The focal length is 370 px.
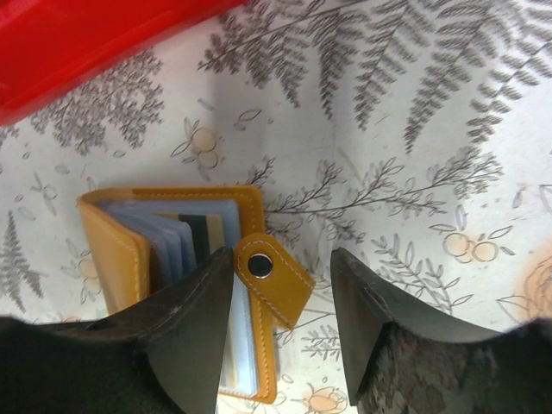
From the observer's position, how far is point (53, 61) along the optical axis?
4.58 inches

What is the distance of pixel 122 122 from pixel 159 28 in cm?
5.9

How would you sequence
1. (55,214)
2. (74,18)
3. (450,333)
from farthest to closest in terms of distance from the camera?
(55,214), (74,18), (450,333)

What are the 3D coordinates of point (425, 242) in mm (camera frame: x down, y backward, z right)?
(14, -140, 57)

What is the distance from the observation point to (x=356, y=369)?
3.92 inches

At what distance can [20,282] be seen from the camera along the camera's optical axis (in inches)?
8.01

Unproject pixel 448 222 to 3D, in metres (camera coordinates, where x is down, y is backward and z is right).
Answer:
(0.006, -0.136, 0.063)

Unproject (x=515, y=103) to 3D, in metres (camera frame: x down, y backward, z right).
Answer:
(-0.034, -0.118, 0.077)

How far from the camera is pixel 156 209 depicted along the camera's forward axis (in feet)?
0.50

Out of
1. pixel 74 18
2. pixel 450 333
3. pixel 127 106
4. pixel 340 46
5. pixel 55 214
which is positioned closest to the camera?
pixel 450 333

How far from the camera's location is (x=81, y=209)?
0.15m

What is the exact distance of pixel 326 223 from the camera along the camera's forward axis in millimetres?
148

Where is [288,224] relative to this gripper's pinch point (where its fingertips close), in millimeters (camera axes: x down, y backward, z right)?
(-13, -3, 2)

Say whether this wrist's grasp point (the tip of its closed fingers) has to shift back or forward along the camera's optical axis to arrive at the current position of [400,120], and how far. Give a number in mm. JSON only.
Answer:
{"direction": "back", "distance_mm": 20}

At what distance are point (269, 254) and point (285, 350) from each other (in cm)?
5.8

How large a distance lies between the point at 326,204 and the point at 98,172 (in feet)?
0.34

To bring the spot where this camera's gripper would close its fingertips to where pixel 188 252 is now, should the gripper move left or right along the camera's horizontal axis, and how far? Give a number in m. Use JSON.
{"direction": "left", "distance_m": 0.036}

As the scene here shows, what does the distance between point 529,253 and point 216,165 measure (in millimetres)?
122

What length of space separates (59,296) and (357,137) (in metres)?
0.17

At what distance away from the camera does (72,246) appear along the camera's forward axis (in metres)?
0.19

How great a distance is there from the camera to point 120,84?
0.15 metres

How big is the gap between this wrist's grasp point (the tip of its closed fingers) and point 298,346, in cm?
4.9

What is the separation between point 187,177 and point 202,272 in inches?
2.18

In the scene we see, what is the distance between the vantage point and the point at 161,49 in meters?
0.14

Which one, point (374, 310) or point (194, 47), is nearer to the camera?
point (374, 310)

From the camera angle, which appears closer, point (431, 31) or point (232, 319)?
point (431, 31)

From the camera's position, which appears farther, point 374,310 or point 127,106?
point 127,106
